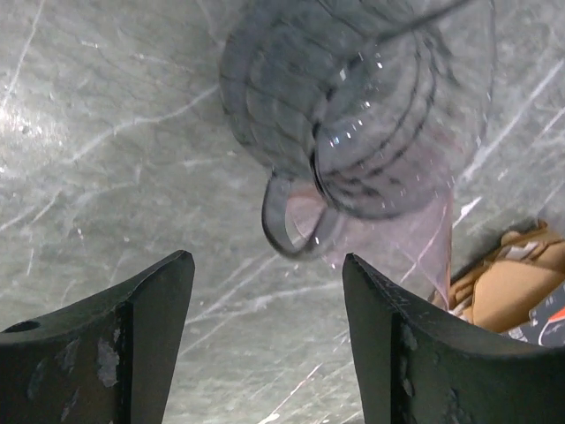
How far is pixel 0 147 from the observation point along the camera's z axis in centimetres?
18.7

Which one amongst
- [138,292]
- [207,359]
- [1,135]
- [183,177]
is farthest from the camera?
[207,359]

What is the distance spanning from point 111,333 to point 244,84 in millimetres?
155

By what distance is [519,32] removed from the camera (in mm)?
246

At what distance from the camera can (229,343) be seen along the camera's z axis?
0.317 m

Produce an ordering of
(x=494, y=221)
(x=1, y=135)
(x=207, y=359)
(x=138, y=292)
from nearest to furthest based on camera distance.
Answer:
(x=138, y=292) < (x=1, y=135) < (x=207, y=359) < (x=494, y=221)

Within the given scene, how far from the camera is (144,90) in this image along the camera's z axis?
194mm

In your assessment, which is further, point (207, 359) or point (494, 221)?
point (494, 221)

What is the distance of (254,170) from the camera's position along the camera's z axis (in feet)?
0.780

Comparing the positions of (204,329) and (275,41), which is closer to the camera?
(275,41)

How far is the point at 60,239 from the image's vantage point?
222 mm

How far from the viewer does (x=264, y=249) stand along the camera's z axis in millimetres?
274

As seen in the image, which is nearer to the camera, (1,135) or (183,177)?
(1,135)

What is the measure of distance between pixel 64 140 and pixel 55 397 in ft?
0.548

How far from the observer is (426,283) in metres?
0.353

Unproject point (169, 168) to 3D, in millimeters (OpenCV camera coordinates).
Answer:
(-65, -25, 220)

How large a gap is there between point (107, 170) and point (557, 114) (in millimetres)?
328

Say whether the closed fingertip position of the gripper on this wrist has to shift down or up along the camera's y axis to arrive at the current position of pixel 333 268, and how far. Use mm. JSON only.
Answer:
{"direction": "down", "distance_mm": 28}

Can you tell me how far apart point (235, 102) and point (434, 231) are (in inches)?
7.99

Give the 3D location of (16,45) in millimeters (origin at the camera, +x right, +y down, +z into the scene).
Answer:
(-118, -74, 167)

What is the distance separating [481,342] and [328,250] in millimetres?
226

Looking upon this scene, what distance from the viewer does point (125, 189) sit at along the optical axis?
0.717ft

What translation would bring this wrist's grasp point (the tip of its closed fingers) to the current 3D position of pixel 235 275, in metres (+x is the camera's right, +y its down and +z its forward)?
(-0.028, 0.028, 0.130)

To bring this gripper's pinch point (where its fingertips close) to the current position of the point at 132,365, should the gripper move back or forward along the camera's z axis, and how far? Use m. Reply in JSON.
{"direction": "back", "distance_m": 0.059}

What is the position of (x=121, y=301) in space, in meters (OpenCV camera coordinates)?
(-0.039, 0.022, 0.092)

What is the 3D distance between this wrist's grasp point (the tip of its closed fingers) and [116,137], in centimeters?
11.3

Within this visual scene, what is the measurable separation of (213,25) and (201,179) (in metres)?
0.085
